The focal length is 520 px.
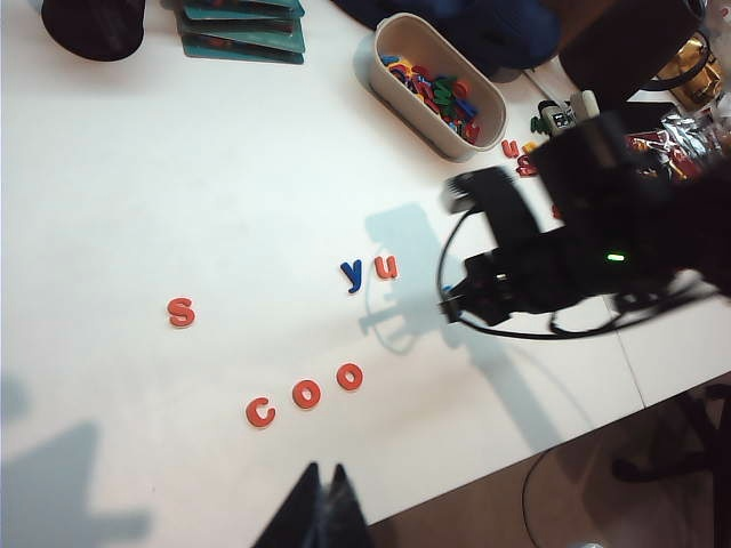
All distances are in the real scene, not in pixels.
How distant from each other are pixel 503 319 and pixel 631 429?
149.8cm

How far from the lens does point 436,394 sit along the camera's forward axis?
1.726 feet

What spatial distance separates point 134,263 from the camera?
43.6 centimetres

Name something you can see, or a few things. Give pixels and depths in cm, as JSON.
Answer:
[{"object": "white table", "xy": [171, 171], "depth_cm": 47.6}, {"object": "white tray", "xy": [388, 86], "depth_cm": 59.3}]

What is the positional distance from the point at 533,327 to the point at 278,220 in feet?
1.061

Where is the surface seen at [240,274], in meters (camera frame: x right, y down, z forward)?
(-0.123, -0.001, 0.474)

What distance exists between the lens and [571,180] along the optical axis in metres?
0.328

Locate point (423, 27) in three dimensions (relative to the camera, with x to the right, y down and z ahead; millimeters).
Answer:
(58, -298, 626)

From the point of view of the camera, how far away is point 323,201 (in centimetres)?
54.0

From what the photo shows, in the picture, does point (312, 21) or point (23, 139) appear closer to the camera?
point (23, 139)

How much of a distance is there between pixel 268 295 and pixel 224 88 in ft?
0.725

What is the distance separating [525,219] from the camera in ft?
1.368

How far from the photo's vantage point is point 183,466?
1.326ft

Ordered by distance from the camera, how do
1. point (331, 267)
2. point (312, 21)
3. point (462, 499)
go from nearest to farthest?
point (331, 267) < point (312, 21) < point (462, 499)

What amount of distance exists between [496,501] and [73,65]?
4.366 ft

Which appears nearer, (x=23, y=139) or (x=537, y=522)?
(x=23, y=139)

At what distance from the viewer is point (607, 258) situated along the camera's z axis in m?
0.328

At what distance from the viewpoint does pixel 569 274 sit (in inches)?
14.15
